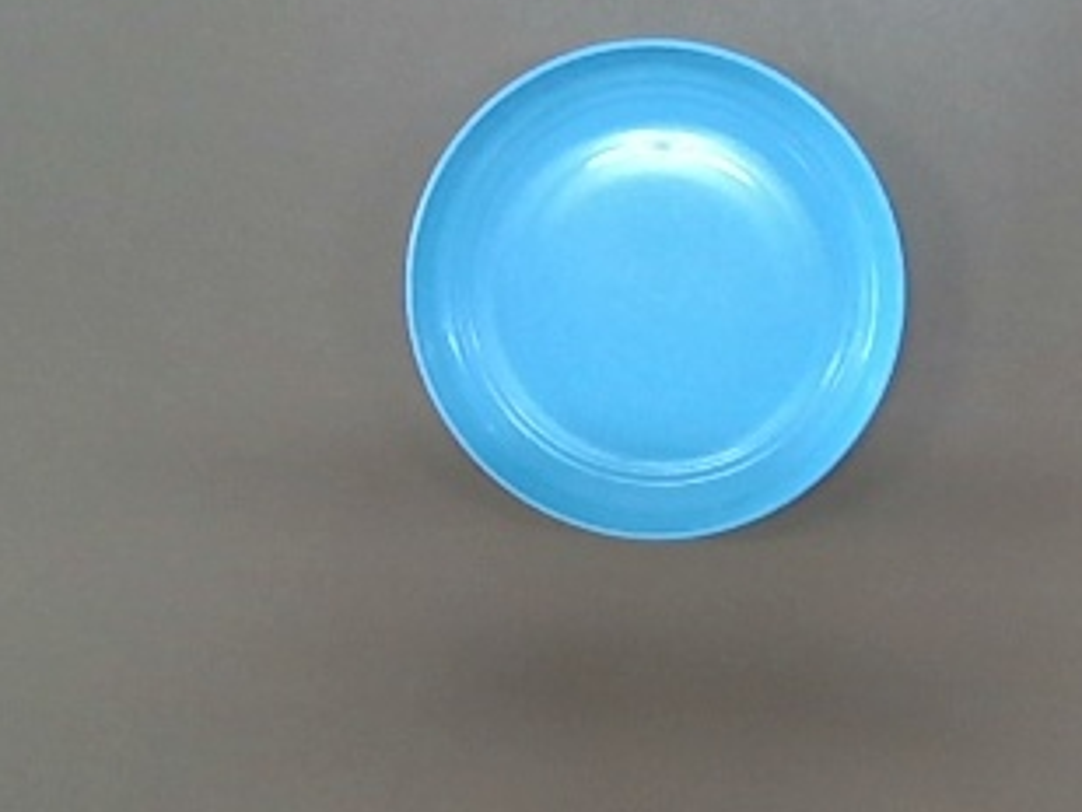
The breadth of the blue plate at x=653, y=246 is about 20 centimeters.
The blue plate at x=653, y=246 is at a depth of 55 centimeters.
